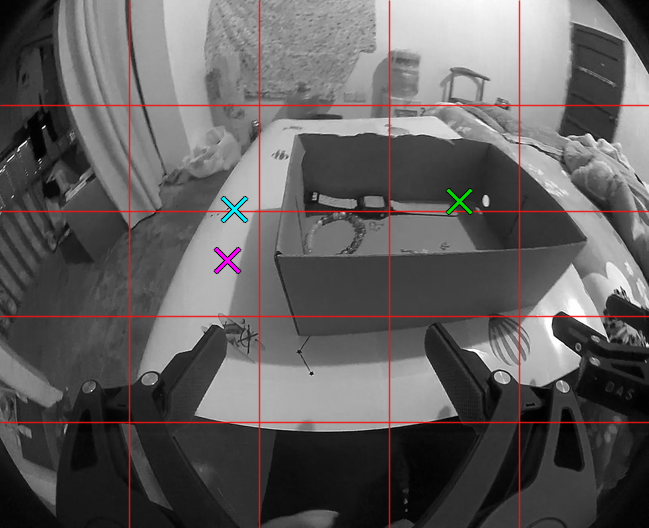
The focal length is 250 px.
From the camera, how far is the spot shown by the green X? 36.8 centimetres
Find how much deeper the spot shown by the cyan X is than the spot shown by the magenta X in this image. 7.2 centimetres
